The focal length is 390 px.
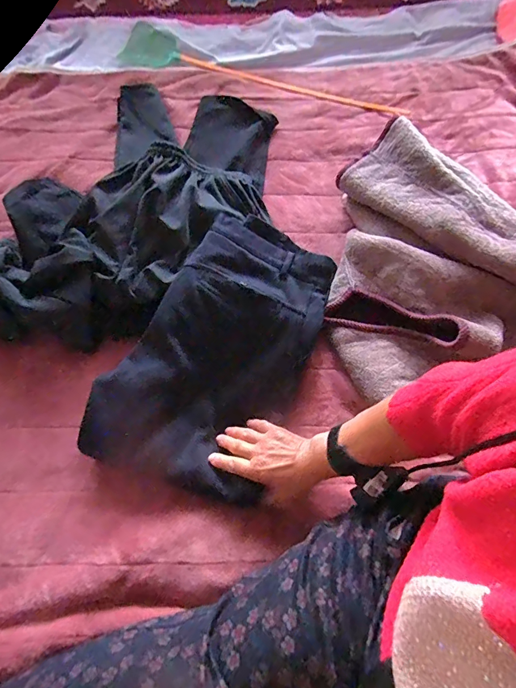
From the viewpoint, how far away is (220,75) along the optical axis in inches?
38.36

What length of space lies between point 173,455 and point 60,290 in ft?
1.088

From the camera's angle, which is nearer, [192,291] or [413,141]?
[192,291]

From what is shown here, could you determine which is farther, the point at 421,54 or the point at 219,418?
the point at 421,54

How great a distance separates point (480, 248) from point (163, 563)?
68.8 cm

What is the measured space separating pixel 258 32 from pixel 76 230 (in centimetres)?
74.2

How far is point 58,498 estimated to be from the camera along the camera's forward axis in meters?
0.588

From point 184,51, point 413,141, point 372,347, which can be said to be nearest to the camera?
point 372,347

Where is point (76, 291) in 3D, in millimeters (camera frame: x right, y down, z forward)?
(-305, -89, 653)

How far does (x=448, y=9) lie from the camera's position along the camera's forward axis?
1.064 meters

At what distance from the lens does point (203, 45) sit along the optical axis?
3.242 feet

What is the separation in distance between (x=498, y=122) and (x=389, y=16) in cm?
44.7

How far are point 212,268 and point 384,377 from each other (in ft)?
1.086

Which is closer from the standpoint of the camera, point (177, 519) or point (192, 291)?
point (177, 519)

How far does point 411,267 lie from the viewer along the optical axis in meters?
0.649

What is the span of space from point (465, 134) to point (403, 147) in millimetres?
281

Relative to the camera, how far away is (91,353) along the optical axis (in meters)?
0.667

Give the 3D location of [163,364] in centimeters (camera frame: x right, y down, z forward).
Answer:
(-15.0, 3.3, 61.6)

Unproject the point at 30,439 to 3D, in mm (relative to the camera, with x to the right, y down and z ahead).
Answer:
(-368, 155, 629)

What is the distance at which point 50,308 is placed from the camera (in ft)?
2.092

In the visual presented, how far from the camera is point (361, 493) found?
1.589 ft

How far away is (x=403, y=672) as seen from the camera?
299 mm

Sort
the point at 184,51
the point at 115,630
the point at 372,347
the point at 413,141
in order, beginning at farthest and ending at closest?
the point at 184,51 → the point at 413,141 → the point at 372,347 → the point at 115,630
